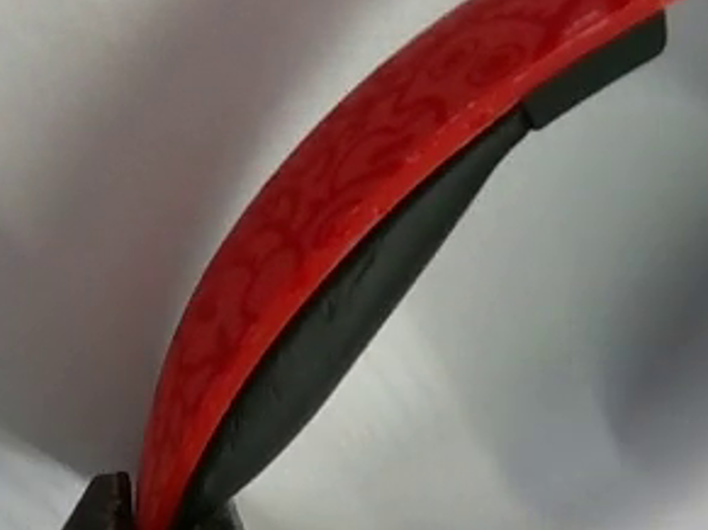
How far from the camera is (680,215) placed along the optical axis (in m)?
0.180

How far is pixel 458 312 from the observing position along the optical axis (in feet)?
0.545

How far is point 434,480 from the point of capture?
18.6 centimetres

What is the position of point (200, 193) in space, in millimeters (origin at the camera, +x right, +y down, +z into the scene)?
(-21, -10, 131)

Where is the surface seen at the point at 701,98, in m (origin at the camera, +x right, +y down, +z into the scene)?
(0.055, -0.026, 0.168)

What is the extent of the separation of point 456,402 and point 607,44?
0.090 metres

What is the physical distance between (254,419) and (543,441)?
105 mm

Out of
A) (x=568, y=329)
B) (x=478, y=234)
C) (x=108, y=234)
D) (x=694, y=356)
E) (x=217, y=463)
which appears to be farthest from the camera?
(x=694, y=356)

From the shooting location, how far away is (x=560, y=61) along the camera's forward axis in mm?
99

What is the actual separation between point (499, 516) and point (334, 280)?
11.9 cm

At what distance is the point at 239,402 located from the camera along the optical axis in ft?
0.332

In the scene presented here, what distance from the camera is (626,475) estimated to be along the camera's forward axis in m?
0.215

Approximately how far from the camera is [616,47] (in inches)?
3.99

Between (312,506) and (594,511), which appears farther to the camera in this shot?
(594,511)

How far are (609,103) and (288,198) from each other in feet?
0.238

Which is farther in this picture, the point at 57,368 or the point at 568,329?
the point at 568,329

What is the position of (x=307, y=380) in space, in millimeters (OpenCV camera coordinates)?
(-5, 13, 106)

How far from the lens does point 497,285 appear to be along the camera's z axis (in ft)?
0.549

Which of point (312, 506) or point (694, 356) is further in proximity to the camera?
point (694, 356)

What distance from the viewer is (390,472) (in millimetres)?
179

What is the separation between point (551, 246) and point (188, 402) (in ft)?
0.276

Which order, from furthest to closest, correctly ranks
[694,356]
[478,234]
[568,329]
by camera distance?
[694,356] > [568,329] > [478,234]
